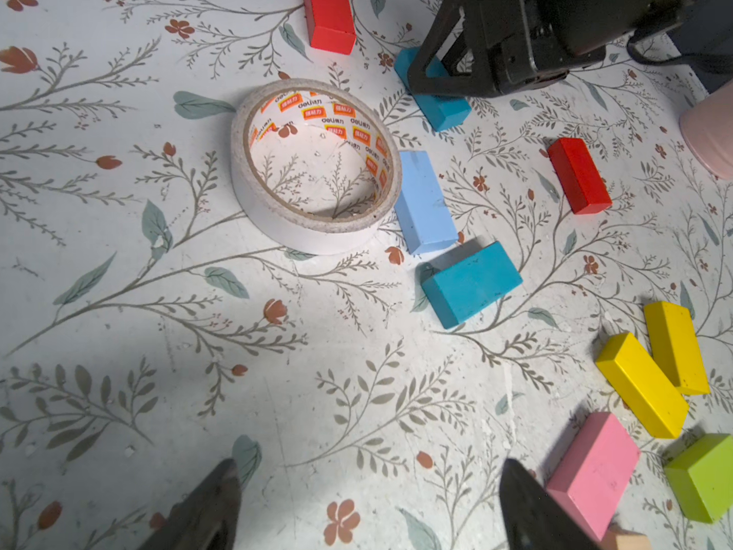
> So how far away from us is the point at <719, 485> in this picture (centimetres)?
21.7cm
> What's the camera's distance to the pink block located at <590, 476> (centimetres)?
18.5cm
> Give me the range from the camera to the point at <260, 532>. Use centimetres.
13.9cm
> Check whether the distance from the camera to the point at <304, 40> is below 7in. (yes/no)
no
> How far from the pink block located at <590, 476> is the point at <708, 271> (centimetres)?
26.3cm
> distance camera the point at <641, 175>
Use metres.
0.339m
